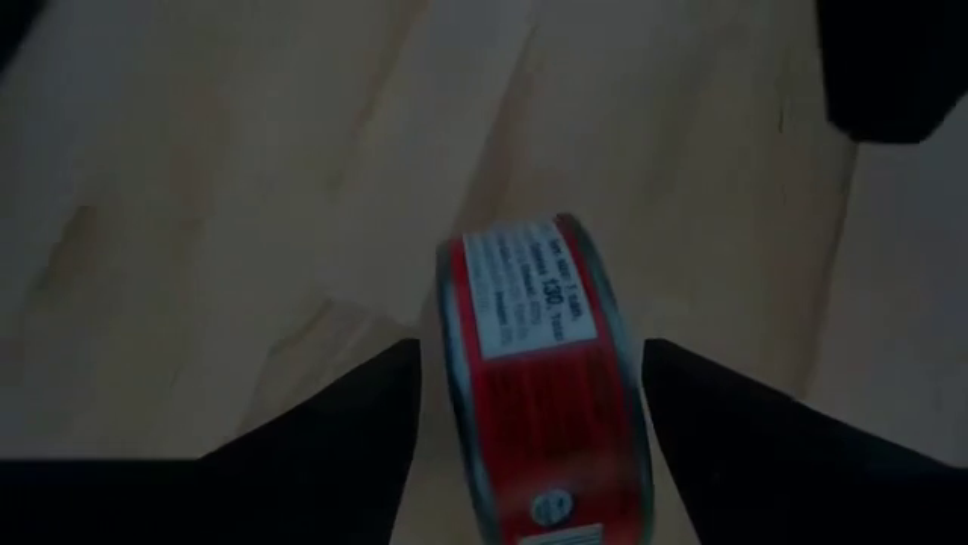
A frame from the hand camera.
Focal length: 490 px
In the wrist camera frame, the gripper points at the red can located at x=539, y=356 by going up.
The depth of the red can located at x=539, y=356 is 0.09 m.
